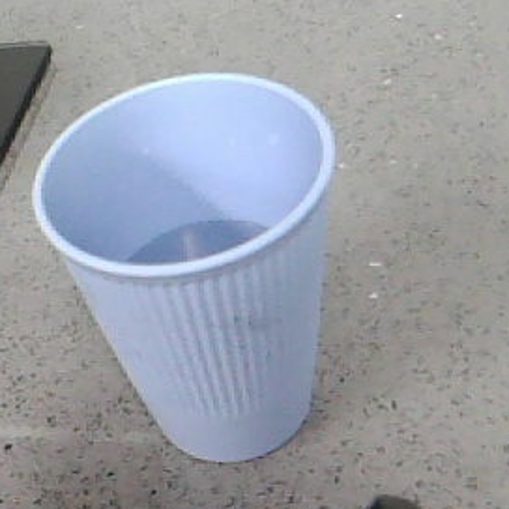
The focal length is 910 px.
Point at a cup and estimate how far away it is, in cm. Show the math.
Pixel: (180, 199)
Edges: (162, 428), (192, 76)
Size in pixels = sqrt((192 - 162)^2 + (428 - 76)^2) = 353 px
Real size: about 11.0 cm
Depth = focal length * real size / size in pixels = 910 * 11.0 / 353 = 28.4 cm
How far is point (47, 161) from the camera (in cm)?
26.0
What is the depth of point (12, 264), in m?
0.40
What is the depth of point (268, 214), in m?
0.29
